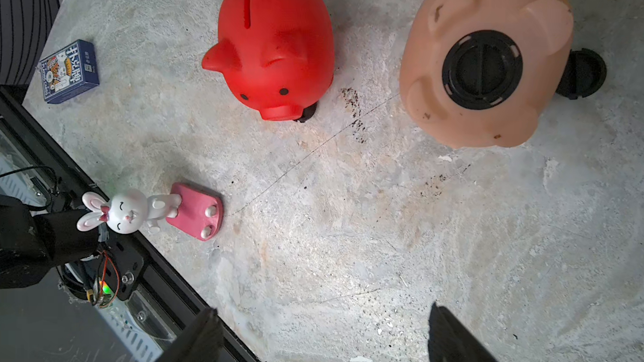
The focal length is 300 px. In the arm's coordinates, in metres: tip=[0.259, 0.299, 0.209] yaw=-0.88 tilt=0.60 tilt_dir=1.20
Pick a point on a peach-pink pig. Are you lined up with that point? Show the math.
Peach-pink pig: at (483, 11)
Spot straight below the gripper: (385, 223)
Gap right in the image ≈ 0.067 m
Gap up in the image ≈ 0.135 m
Image right, in the arm's axes = (cos(yaw), sin(yaw)) = (cos(-0.88), sin(-0.88)) = (0.637, -0.771)
Image up, in the arm's axes = (-sin(yaw), cos(yaw)) = (0.771, 0.637)
Move = gap right × image right + gap up × image up = 0.067 × (0.637, -0.771) + 0.135 × (0.771, 0.637) = (0.147, 0.034) m
Goal = tip + move = (0.259, 0.299) + (0.147, 0.034) = (0.406, 0.333) m
Length of the move = √(0.147² + 0.034²) = 0.151 m
Lined up (within 0.02 m)? 0.151 ≥ 0.02, so no
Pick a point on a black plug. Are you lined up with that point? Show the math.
Black plug: at (483, 70)
Spot straight below the gripper: (385, 223)
Gap right in the image ≈ 0.069 m
Gap up in the image ≈ 0.105 m
Image right, in the arm's axes = (cos(yaw), sin(yaw)) = (cos(-0.88), sin(-0.88)) = (0.637, -0.771)
Image up, in the arm's axes = (-sin(yaw), cos(yaw)) = (0.771, 0.637)
Move = gap right × image right + gap up × image up = 0.069 × (0.637, -0.771) + 0.105 × (0.771, 0.637) = (0.125, 0.014) m
Goal = tip + move = (0.259, 0.299) + (0.125, 0.014) = (0.384, 0.313) m
Length of the move = √(0.125² + 0.014²) = 0.126 m
Lined up (within 0.02 m)? 0.126 ≥ 0.02, so no
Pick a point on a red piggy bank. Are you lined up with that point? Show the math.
Red piggy bank: at (275, 37)
Spot straight below the gripper: (385, 223)
Gap right in the image ≈ -0.070 m
Gap up in the image ≈ 0.141 m
Image right, in the arm's axes = (cos(yaw), sin(yaw)) = (cos(-0.88), sin(-0.88)) = (0.637, -0.771)
Image up, in the arm's axes = (-sin(yaw), cos(yaw)) = (0.771, 0.637)
Move = gap right × image right + gap up × image up = -0.070 × (0.637, -0.771) + 0.141 × (0.771, 0.637) = (0.064, 0.144) m
Goal = tip + move = (0.259, 0.299) + (0.064, 0.144) = (0.323, 0.443) m
Length of the move = √(0.064² + 0.144²) = 0.158 m
Lined up (within 0.02 m)? 0.158 ≥ 0.02, so no
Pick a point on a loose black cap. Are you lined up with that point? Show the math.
Loose black cap: at (579, 74)
Spot straight below the gripper: (385, 223)
Gap right in the image ≈ 0.154 m
Gap up in the image ≈ 0.120 m
Image right, in the arm's axes = (cos(yaw), sin(yaw)) = (cos(-0.88), sin(-0.88)) = (0.637, -0.771)
Image up, in the arm's axes = (-sin(yaw), cos(yaw)) = (0.771, 0.637)
Move = gap right × image right + gap up × image up = 0.154 × (0.637, -0.771) + 0.120 × (0.771, 0.637) = (0.191, -0.042) m
Goal = tip + move = (0.259, 0.299) + (0.191, -0.042) = (0.450, 0.257) m
Length of the move = √(0.191² + (-0.042)²) = 0.196 m
Lined up (within 0.02 m)? 0.196 ≥ 0.02, so no
